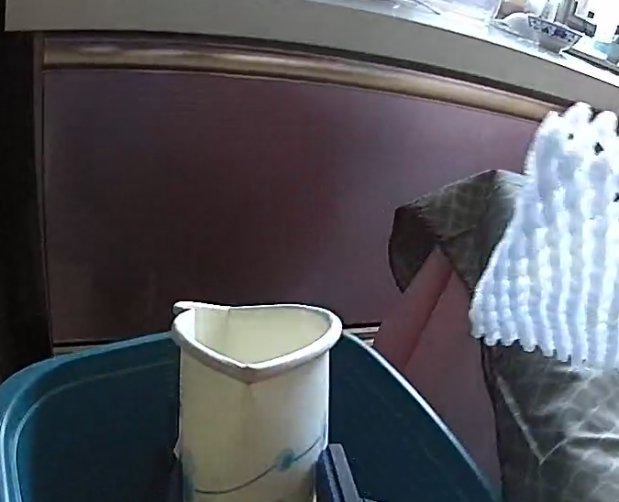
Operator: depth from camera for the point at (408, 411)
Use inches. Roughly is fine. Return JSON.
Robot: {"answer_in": 11}
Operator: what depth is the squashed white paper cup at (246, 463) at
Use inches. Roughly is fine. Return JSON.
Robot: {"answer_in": 4}
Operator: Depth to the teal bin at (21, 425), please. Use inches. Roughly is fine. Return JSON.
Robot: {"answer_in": 8}
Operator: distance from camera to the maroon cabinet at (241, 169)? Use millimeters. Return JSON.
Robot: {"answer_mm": 526}
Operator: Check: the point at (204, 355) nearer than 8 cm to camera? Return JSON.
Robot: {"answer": false}
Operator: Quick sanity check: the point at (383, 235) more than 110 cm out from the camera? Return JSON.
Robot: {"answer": false}
